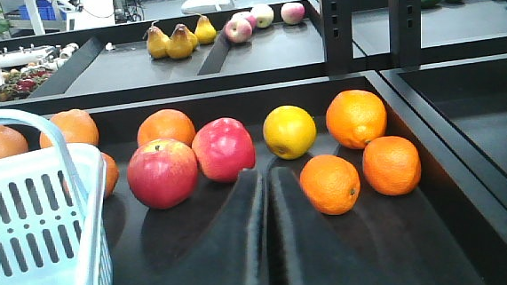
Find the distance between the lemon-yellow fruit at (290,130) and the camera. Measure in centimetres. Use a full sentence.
The depth of the lemon-yellow fruit at (290,130) is 64.3cm.
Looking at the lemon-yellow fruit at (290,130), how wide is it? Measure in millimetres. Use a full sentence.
The lemon-yellow fruit at (290,130) has a width of 80mm.
